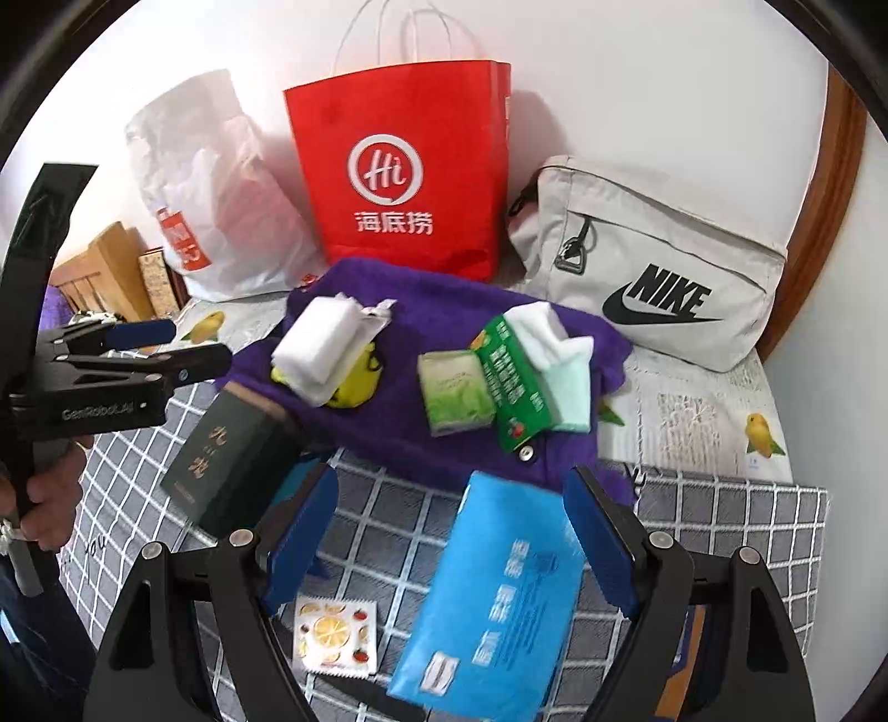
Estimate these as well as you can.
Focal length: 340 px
check: width of the pale green pocket tissue pack at (455, 395) < 10 centimeters? Yes or no?
=> yes
The grey checked blanket at (162, 462) is how far from the small fruit-printed sachet at (336, 633)?
=> 26.9 centimeters
How far is it from the pale green pocket tissue pack at (455, 395) over to the purple knitted cloth at (400, 445)?
=> 6.7 centimeters
Checking: how far is the purple knitted cloth at (400, 445) from my camera right now?
=> 24.9 centimeters
